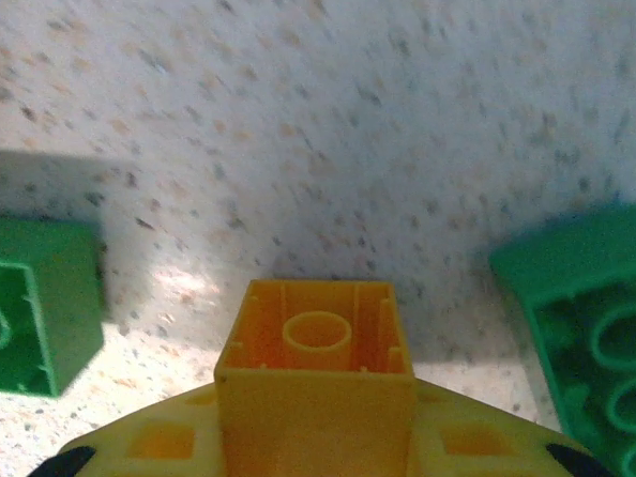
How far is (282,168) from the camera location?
0.087 m

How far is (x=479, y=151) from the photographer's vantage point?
0.084 metres

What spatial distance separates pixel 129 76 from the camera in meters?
0.082

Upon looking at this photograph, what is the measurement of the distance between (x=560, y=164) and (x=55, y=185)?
0.107 m

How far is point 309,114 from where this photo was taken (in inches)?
3.27

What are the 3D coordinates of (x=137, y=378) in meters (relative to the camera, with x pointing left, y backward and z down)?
(0.048, -0.110, 0.037)

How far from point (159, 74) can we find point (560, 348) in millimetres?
95

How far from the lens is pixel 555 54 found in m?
0.077

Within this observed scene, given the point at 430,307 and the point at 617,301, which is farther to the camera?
the point at 430,307

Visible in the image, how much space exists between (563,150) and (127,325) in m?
0.106

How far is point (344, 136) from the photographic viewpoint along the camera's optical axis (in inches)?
3.31

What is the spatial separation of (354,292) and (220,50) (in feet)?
0.180

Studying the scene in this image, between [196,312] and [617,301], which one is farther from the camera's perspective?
[196,312]

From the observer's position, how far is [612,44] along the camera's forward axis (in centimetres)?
7.6

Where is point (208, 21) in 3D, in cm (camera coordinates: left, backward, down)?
(2.0, -7.8, -4.0)

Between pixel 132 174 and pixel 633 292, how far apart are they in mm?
99

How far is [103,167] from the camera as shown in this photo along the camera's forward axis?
89mm

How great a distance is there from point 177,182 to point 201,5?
3.4 centimetres

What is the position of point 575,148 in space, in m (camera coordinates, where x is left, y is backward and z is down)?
(-0.050, -0.083, -0.018)

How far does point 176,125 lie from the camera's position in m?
0.085
